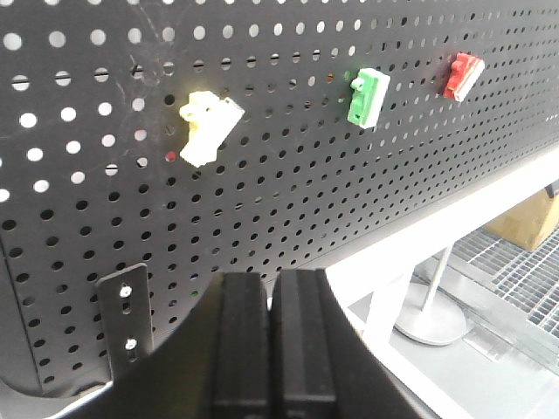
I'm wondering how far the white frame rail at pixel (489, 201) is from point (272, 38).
439 mm
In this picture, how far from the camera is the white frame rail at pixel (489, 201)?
556 mm
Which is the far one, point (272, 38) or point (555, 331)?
Point (555, 331)
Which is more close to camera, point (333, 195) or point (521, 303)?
Point (333, 195)
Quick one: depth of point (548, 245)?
1653 mm
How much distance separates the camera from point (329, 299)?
95 mm
